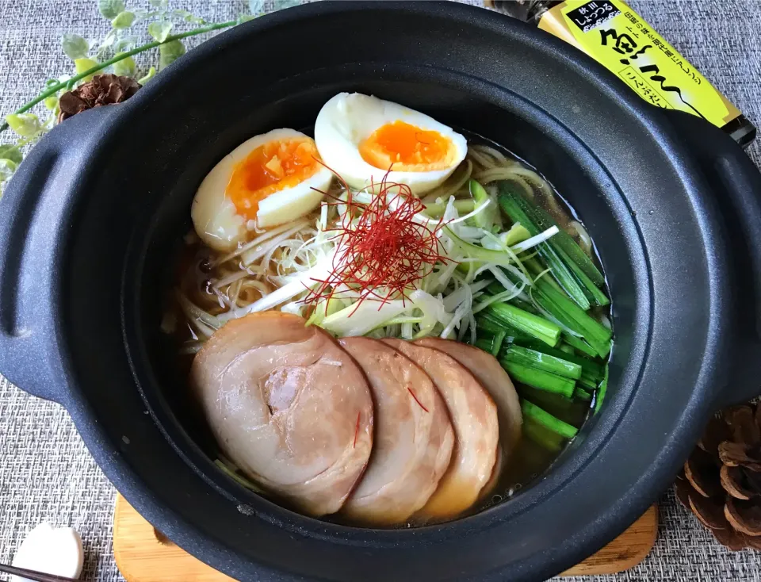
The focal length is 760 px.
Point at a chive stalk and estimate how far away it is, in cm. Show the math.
Position in the image: (544, 247)
Endpoints: (499, 184), (587, 308)
Size in the image = sqrt((587 - 499)**2 + (308 - 184)**2) = 152 px
Actual size ~ 6.0 cm
Distance from the camera = focal length * actual size / size in the image = 760 * 6.0 / 152 = 30.0 cm
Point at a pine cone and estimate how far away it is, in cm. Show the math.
Position in the image: (97, 94)
Endpoints: (60, 107), (136, 81)
Size in the image = sqrt((136 - 60)**2 + (107 - 81)**2) = 80 px
Actual size ~ 3.3 cm
Distance from the camera = focal length * actual size / size in the image = 760 * 3.3 / 80 = 31.4 cm
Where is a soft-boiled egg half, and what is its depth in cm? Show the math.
Position in the image: (386, 143)
Endpoints: (315, 126), (460, 161)
Size in the image = sqrt((460 - 315)**2 + (161 - 126)**2) = 149 px
Actual size ~ 5.9 cm
Distance from the camera = focal length * actual size / size in the image = 760 * 5.9 / 149 = 30.1 cm
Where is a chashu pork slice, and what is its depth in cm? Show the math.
Position in the image: (287, 408)
Endpoints: (227, 324), (347, 495)
Size in the image = sqrt((347 - 227)**2 + (495 - 324)**2) = 209 px
Actual size ~ 7.2 cm
Distance from the camera = focal length * actual size / size in the image = 760 * 7.2 / 209 = 26.2 cm
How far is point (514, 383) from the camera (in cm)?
28.7
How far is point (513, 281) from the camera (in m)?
0.294
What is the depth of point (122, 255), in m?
0.260
